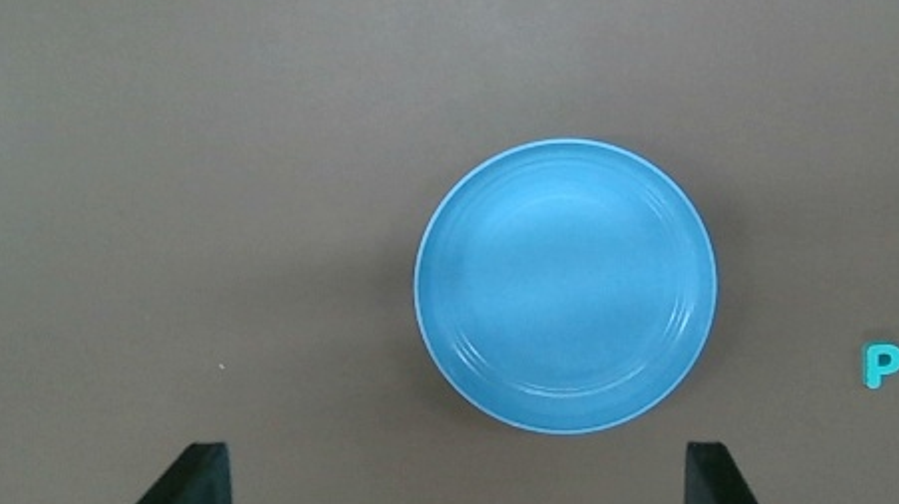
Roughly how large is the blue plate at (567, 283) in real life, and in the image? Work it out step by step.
Physical size: about 19.7 cm
Opposite edges: (415, 286), (716, 286)
Apparent size = 716 - 415 = 301 px
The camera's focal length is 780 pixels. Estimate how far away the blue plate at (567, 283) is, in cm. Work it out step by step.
Depth = focal length * physical size / apparent size = 780 * 19.7 / 301 = 51.0 cm
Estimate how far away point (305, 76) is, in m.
0.51
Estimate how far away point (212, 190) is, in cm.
52.0
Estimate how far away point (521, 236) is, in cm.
51.8
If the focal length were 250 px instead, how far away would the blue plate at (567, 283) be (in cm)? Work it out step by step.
Depth = focal length * physical size / apparent size = 250 * 19.7 / 301 = 16.4 cm
